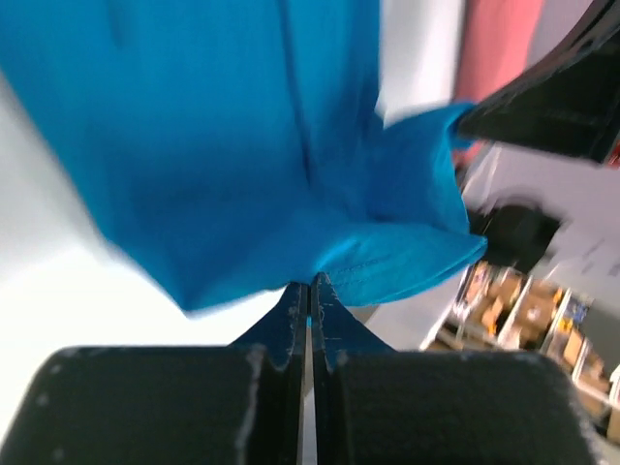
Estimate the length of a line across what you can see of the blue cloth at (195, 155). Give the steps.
Actual span ≈ 20.3 cm
Endpoints: (57, 155), (449, 155)
Span in the image = 449 − 57 = 392 px
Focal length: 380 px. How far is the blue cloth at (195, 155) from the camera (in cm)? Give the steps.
Depth = focal length × actual span ÷ span in the image = 380 × 20.3 ÷ 392 = 19.7 cm
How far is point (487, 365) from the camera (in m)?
0.033
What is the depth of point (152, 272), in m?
0.189
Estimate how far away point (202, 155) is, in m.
0.194
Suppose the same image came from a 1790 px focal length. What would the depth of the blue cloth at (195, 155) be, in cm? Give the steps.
Depth = focal length × actual span ÷ span in the image = 1790 × 20.3 ÷ 392 = 92.7 cm
